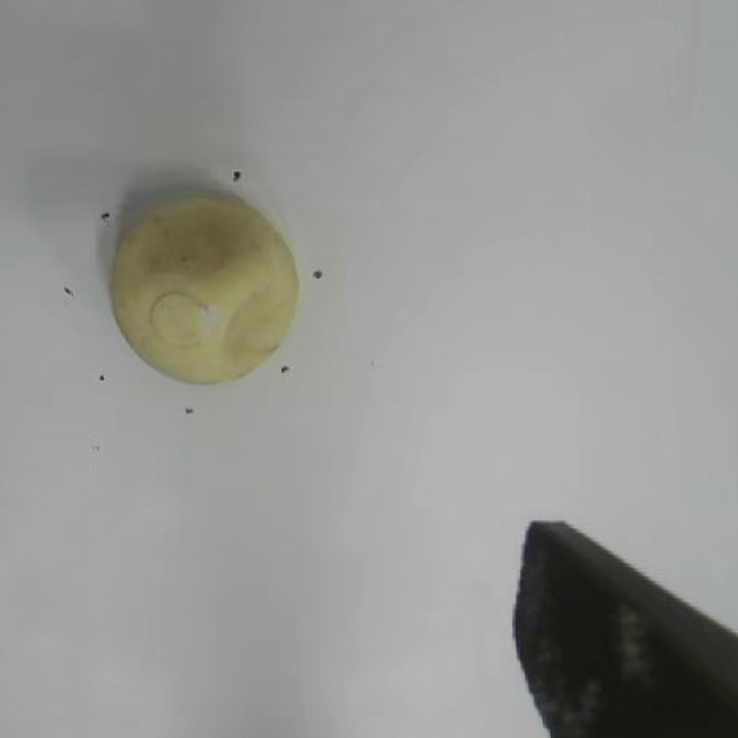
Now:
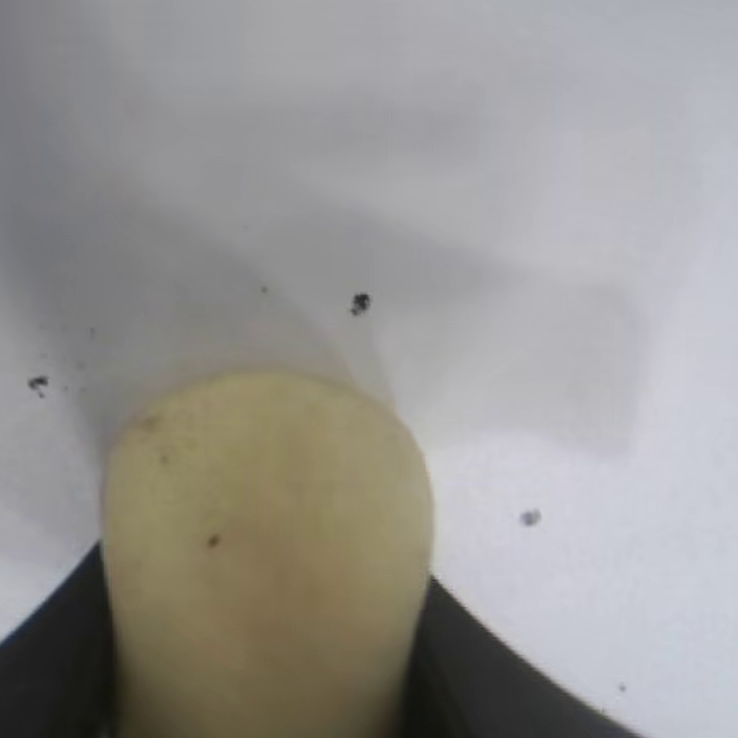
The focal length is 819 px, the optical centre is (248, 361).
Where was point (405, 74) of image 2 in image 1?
[247, 86]
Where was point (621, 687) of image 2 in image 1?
[376, 373]
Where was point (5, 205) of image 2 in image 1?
[92, 142]
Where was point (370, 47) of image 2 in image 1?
[233, 76]
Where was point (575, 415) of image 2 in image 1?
[333, 230]
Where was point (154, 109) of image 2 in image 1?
[151, 102]
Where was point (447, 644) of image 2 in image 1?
on the gripper
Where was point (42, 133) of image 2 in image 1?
[107, 113]
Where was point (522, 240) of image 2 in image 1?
[301, 152]
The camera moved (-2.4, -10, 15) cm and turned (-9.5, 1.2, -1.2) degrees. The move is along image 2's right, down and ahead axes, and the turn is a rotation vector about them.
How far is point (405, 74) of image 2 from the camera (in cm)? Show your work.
Same point in image 1: (247, 86)
Lens distortion: small
Corrected for the turn = (247, 86) rotated by (9.5, -1.2, 1.2) degrees = (237, -76)
Parallax in x = 237 - 405 = -168 px
Pixels from centre = 237 - 248 = -11 px
Depth = (focal length * move right - pixels from centre * move ahead) / parallax = (819 * (-2.4) - (-11) * 15) / (-168) = (-1965.6 - (-165)) / (-168) = -1800.6 / (-168) = 10.7 cm
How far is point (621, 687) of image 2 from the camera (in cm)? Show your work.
Same point in image 1: (376, 373)
Lens distortion: small
Corrected for the turn = (376, 373) rotated by (9.5, -1.2, 1.2) degrees = (361, 239)
Parallax in y = 239 - 687 = -448 px
Pixels from centre = 239 - 361 = -122 px
Depth = (focal length * move down - pixels from centre * move ahead) / parallax = (819 * (-10) - (-122) * 15) / (-448) = (-8190 - (-1830)) / (-448) = -6360 / (-448) = 14.2 cm
